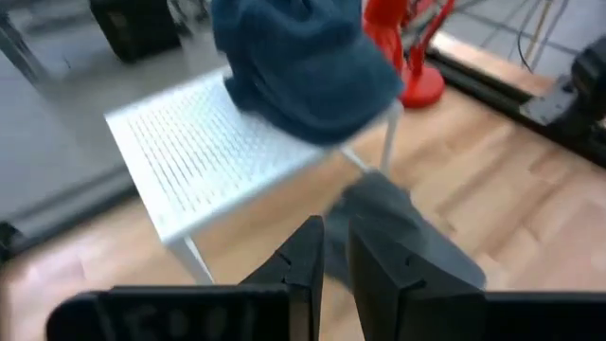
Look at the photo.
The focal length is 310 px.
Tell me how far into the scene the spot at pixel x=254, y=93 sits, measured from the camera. 38.0 cm.
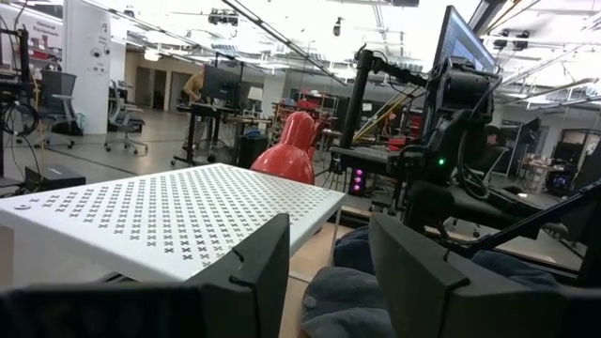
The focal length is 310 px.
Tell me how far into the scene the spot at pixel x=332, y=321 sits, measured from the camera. 35.9 cm.
